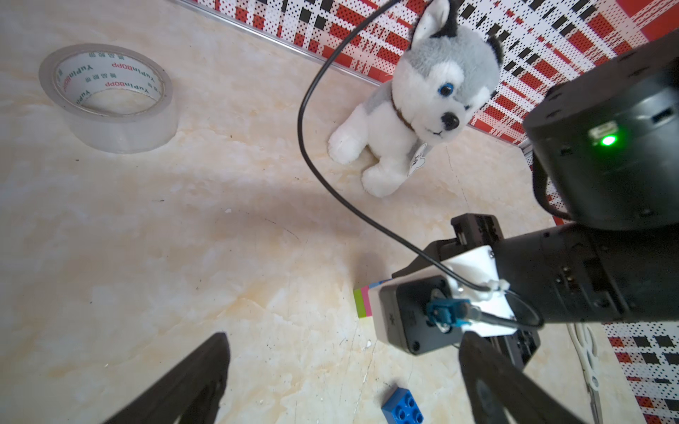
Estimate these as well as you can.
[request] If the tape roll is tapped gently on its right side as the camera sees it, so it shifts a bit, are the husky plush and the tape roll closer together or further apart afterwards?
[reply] further apart
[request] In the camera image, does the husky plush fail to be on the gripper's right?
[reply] no
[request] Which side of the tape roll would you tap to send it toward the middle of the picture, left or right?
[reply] left
